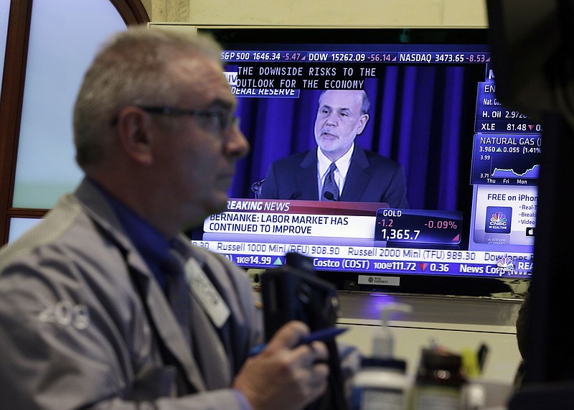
The eyeglasses appears at a camera distance of 1.7 m.
